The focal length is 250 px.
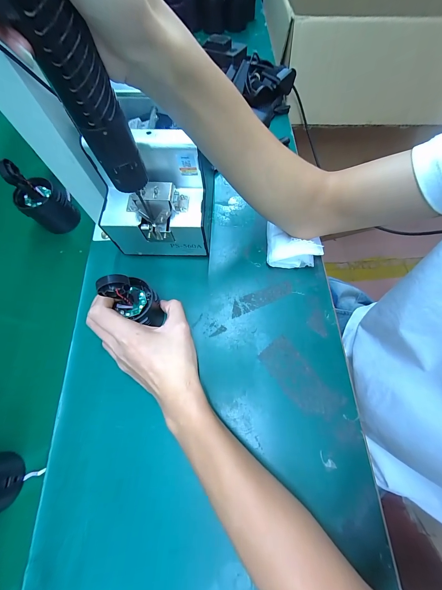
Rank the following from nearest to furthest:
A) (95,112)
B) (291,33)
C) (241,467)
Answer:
(95,112), (241,467), (291,33)

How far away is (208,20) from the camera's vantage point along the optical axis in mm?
592

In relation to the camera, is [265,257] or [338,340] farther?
[265,257]

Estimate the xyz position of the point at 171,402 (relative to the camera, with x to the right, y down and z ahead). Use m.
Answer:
(-0.049, 0.108, 0.263)

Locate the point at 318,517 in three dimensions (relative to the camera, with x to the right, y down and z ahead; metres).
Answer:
(0.099, 0.221, 0.258)

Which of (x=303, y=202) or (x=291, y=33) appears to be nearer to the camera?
(x=303, y=202)

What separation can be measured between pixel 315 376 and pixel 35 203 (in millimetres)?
442

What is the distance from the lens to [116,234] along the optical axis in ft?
1.027

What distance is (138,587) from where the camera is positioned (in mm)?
260

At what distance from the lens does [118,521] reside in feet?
0.906

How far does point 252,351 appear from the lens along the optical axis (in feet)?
1.050

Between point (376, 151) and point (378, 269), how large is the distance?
0.592 metres

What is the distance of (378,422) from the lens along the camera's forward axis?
11.57 inches

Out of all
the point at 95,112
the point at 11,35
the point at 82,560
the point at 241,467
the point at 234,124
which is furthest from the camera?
the point at 82,560

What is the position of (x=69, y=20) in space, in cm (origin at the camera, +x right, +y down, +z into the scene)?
(-8.0, -14.6, 12.4)

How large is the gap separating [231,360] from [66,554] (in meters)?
0.234

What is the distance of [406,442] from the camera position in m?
0.241

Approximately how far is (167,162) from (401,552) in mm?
630

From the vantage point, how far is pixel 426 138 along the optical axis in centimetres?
63.2

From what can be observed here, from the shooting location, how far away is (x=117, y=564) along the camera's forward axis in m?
0.266

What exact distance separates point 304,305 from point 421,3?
1.123 m

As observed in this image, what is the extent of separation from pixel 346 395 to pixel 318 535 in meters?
0.131

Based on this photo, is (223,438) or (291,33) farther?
(291,33)
